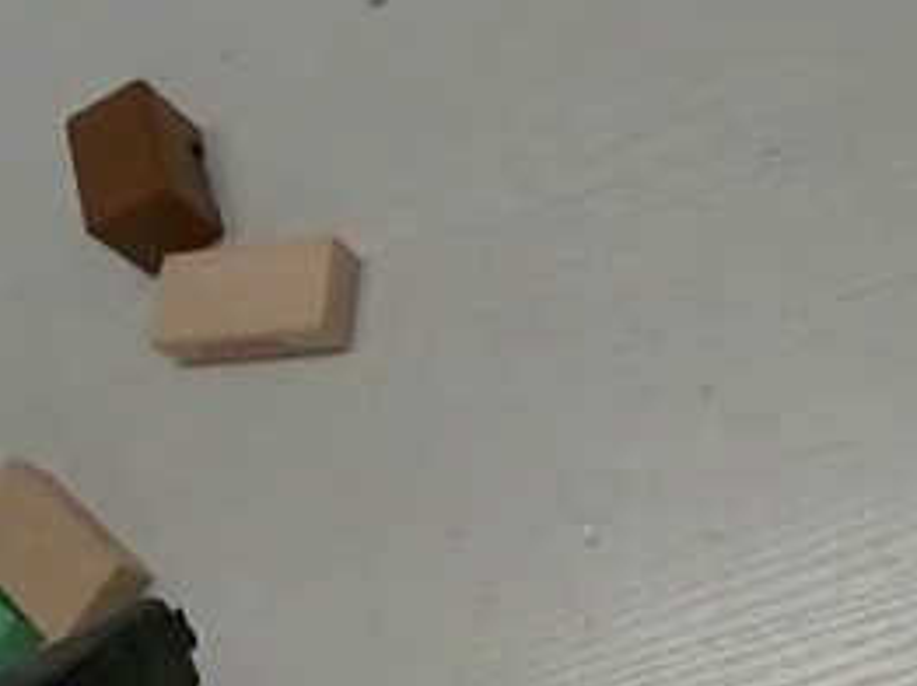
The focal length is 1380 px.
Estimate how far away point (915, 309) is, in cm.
33.9
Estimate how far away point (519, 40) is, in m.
0.408
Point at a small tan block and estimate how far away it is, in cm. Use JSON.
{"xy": [47, 554], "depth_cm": 39.1}
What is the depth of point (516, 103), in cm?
40.1
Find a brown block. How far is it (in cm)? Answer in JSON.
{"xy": [141, 169], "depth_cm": 40.4}
